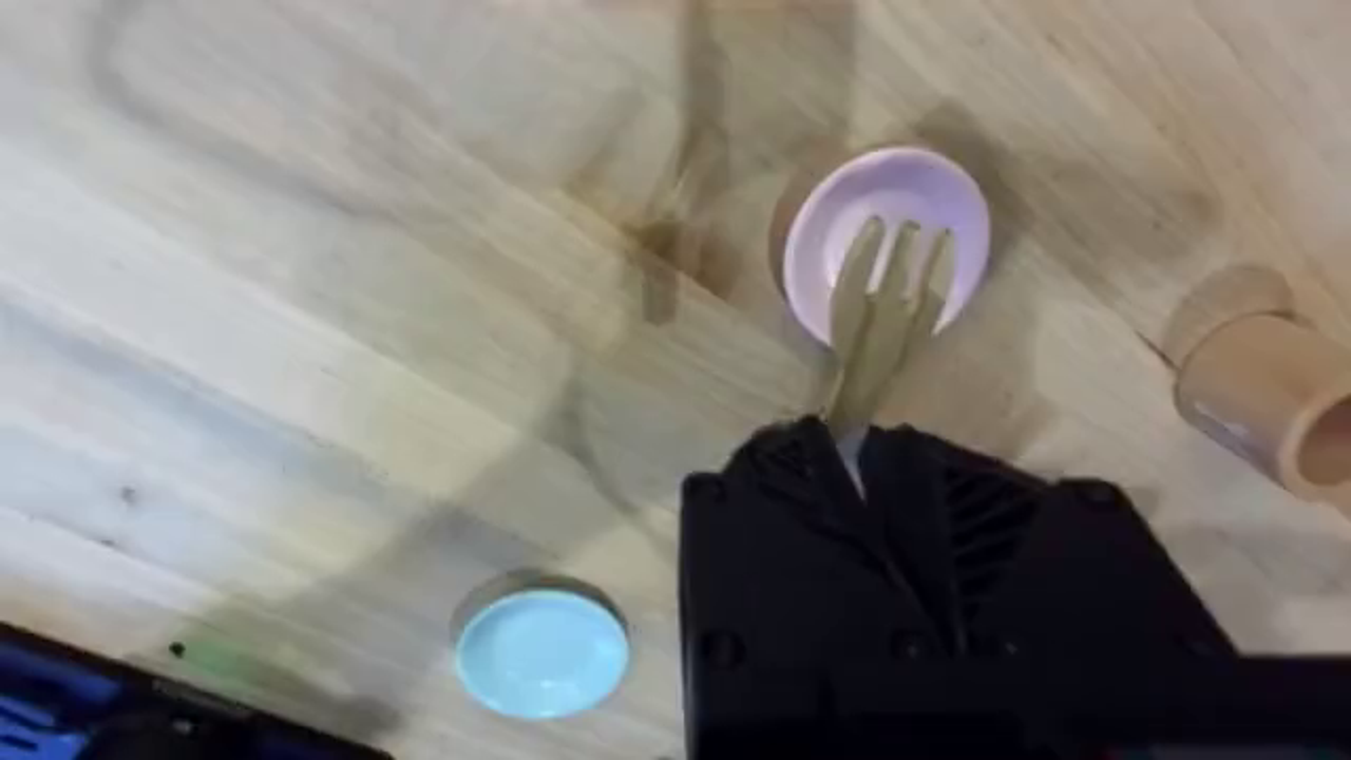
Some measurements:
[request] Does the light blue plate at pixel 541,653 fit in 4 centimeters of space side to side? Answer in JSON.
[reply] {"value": false}
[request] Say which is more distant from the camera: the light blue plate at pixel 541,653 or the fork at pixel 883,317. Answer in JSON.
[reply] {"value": "light blue plate"}
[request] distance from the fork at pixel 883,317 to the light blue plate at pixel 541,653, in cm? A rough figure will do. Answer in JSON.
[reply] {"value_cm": 25}
